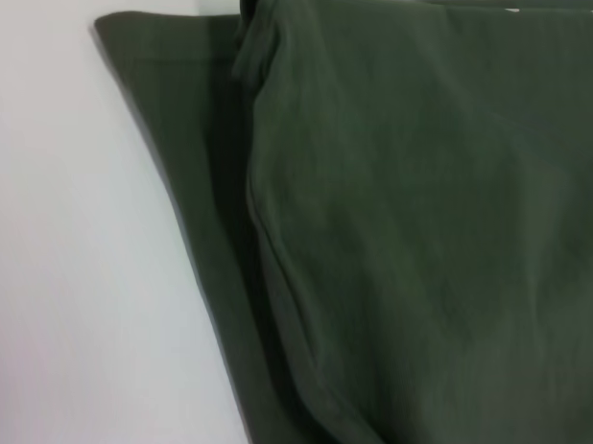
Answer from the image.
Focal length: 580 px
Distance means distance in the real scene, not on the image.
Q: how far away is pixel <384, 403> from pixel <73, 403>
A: 99 mm
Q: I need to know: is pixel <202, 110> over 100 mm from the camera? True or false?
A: True
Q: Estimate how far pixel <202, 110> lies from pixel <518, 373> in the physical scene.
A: 153 mm
